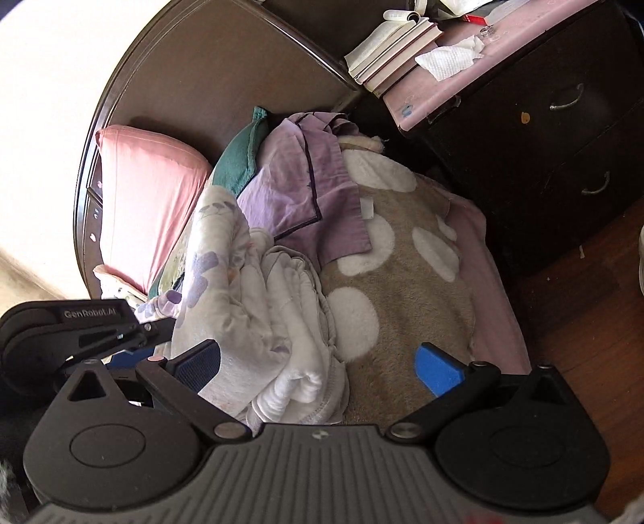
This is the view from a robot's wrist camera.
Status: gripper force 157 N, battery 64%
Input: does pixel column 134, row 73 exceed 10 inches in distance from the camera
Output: yes
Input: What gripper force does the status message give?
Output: The gripper force is given as 157 N.
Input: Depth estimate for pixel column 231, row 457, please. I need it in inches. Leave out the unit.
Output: 1.9
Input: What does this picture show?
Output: A robot gripper is over a bed piled with folded cloths and blankets, beside a dark cabinet with a pink top.
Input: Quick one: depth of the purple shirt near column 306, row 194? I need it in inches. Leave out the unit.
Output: 11.4
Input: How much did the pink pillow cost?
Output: Can't tell from the photo
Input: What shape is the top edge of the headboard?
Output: Curved, like an arch
